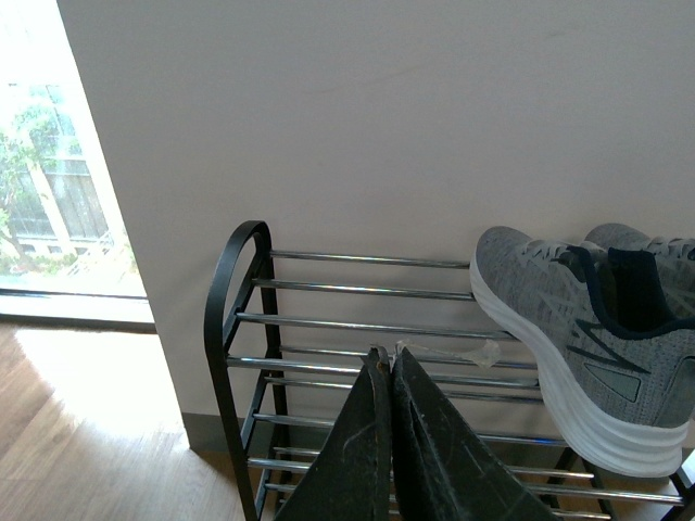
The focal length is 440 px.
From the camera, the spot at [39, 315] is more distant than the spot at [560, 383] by 93.5 cm.
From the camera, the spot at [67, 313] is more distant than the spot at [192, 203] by 70.8 cm.
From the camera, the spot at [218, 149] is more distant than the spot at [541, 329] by 15.5 cm.
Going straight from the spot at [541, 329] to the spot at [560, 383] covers 4.4 cm.
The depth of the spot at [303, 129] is 46.1 cm.
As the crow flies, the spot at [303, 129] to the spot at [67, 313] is 110.7 cm.
